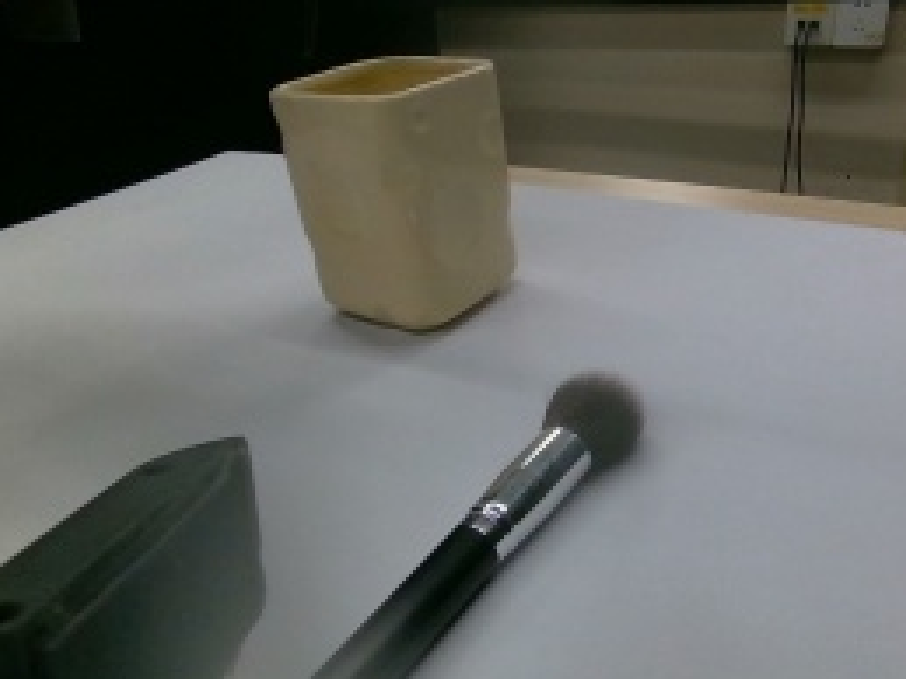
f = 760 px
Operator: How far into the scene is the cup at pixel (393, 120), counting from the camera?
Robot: ~0.303 m
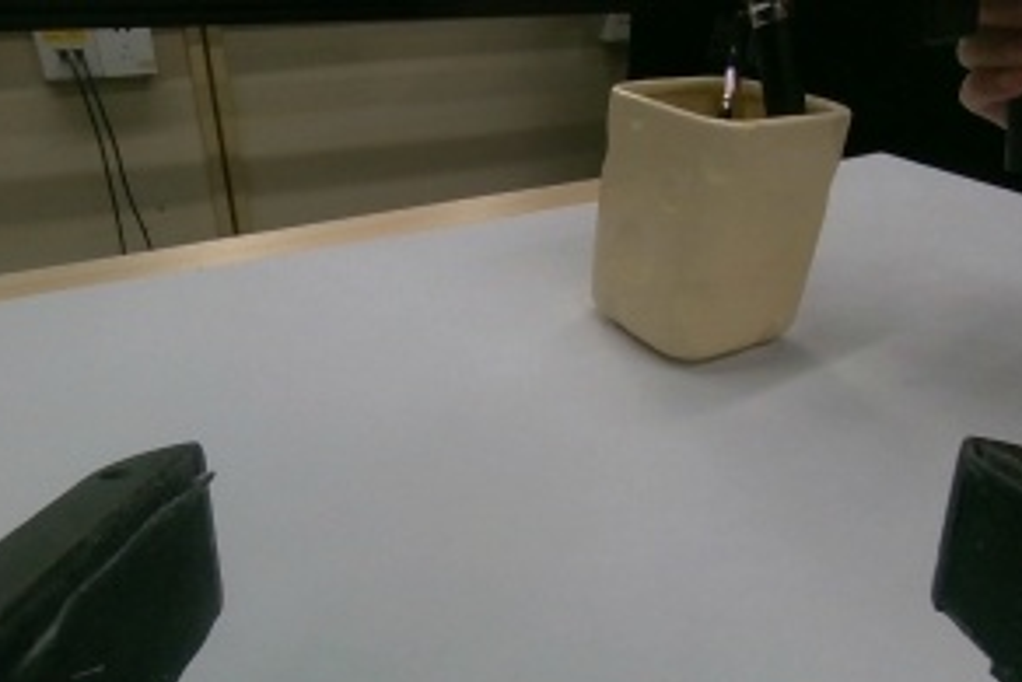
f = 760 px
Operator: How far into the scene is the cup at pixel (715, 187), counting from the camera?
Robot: ~0.297 m
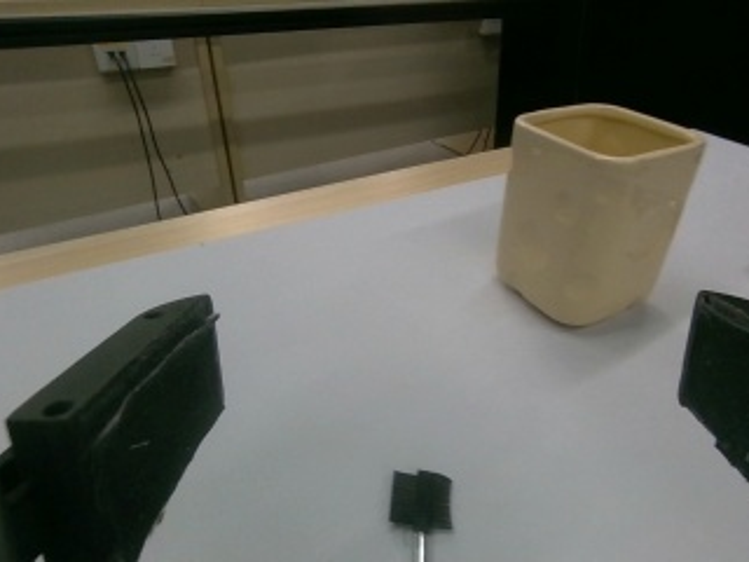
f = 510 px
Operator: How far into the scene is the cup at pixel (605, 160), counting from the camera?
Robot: ~0.241 m
